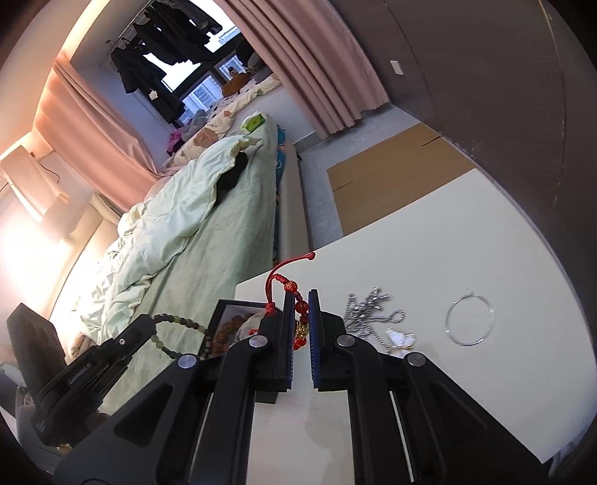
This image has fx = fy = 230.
The surface at <122, 147> and the surface at <393, 78> sit about 82.6 inches from each other.
When the surface at <340, 301> and the surface at <371, 115> are compared by distance to the camera, the closer is the surface at <340, 301>.
Between the surface at <424, 124> and the surface at <308, 421>, the one that comes first in depth is the surface at <308, 421>.
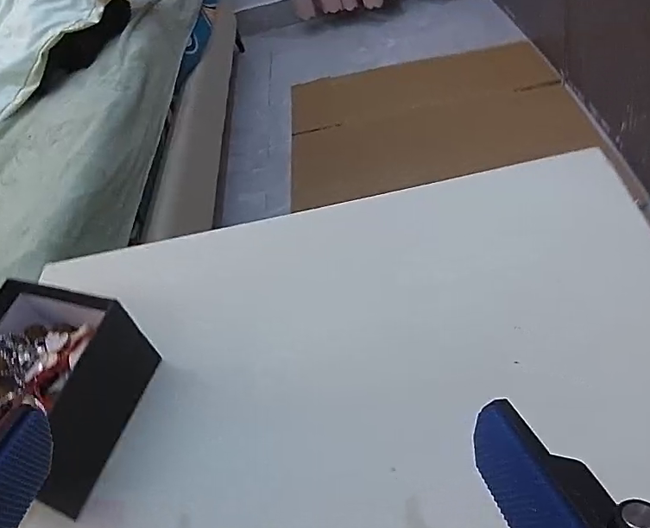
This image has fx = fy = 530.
The surface at <325, 298> and the surface at <335, 435> sit about 3.5 inches from each other.
When the surface at <194, 253> and the surface at <423, 365> are compared by distance to the camera, the closer is the surface at <423, 365>.
Between the surface at <325, 298> and the surface at <575, 487>, the one that comes first in depth is the surface at <575, 487>.
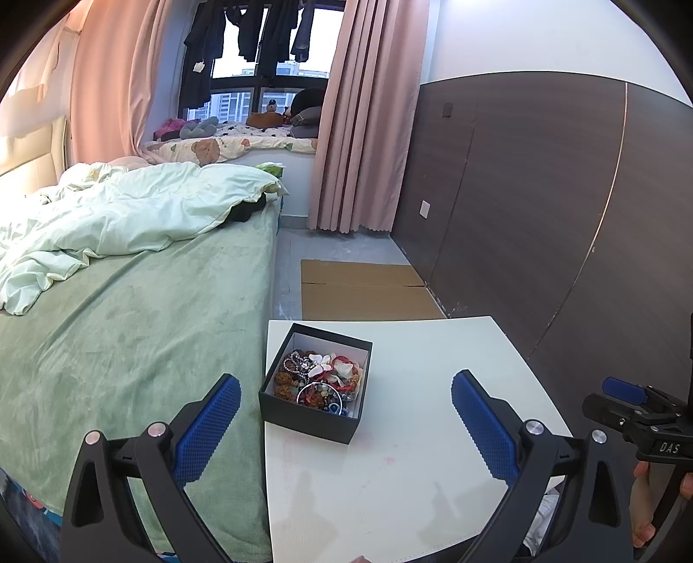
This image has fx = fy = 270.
The surface at <414, 120> and the surface at <186, 335> sit about 73.0 inches from each other.
When the surface at <390, 184> and the surface at <225, 418> are compared by distance to the camera, the closer is the surface at <225, 418>.
Between the surface at <348, 449> and the surface at <405, 249>, the one that comes first in depth is the surface at <348, 449>.
